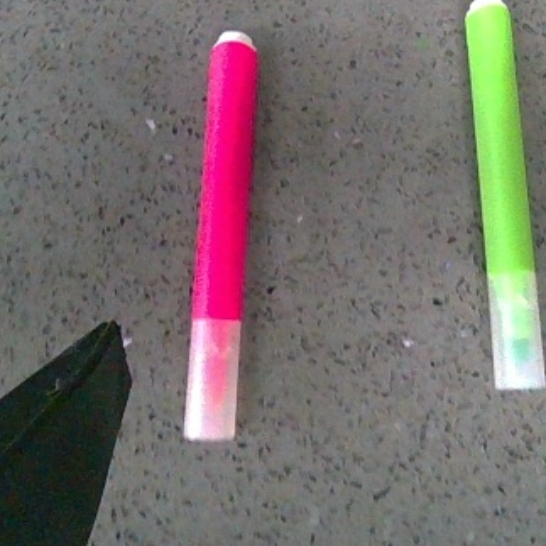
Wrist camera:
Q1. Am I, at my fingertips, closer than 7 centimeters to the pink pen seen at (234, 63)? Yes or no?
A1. No.

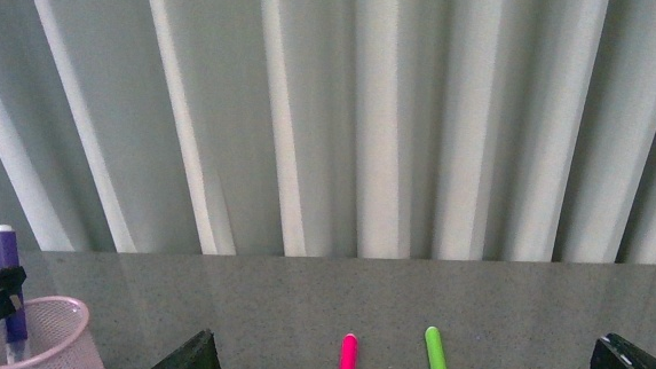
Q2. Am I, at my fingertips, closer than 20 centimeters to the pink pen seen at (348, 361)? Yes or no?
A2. No.

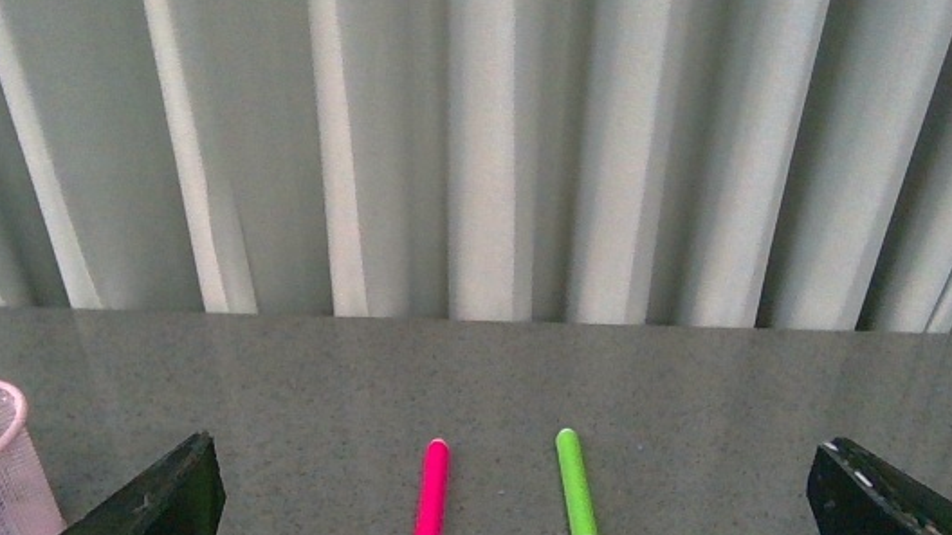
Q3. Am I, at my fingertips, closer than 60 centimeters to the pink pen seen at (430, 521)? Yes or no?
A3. Yes.

